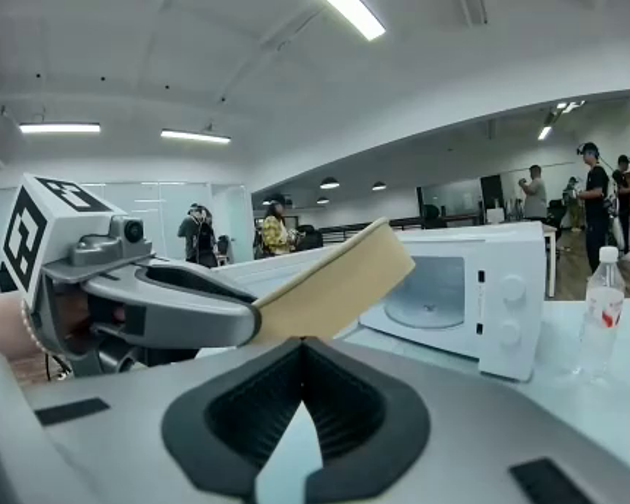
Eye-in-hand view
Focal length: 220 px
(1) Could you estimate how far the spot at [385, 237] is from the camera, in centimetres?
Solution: 15.4 cm
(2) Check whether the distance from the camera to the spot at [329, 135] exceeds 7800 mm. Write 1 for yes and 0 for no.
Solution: 0
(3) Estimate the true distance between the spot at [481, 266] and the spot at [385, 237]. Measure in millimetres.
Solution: 315 mm
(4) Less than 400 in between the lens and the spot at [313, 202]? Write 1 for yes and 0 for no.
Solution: 1
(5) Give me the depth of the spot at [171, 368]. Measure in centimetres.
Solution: 6.2 cm
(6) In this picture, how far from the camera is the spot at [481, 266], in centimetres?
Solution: 34.7 cm
